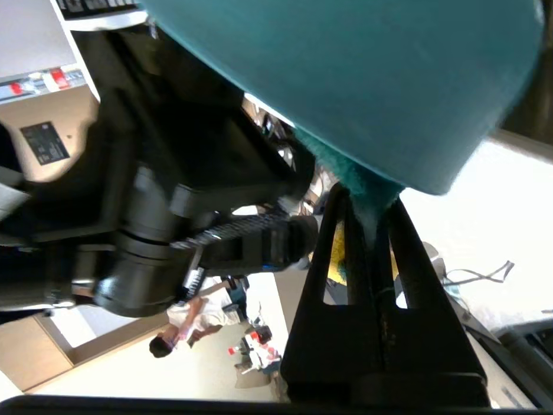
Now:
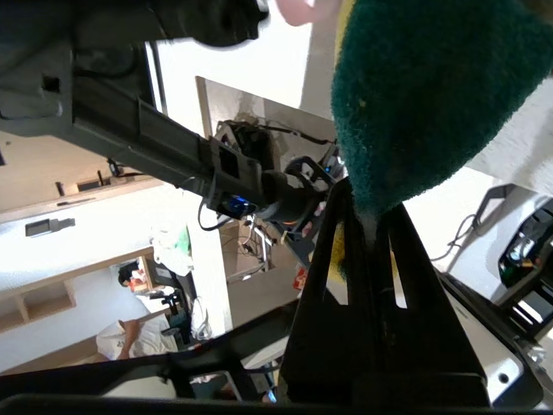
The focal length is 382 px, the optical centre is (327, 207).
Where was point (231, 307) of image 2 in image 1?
[281, 303]
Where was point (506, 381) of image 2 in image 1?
out of view
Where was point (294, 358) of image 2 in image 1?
on the gripper
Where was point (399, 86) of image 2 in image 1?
moved
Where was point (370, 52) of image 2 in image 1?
moved
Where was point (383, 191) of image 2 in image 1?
on the gripper
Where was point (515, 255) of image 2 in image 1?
out of view
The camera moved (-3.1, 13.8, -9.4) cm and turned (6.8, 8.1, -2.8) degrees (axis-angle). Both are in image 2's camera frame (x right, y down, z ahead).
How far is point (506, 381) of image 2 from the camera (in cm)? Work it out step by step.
In image 1: out of view, so can't triangulate
Depth ≈ 43.4 cm
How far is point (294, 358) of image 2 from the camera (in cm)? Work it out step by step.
In image 1: it moves with the camera, so can't triangulate
Depth ≈ 7.6 cm
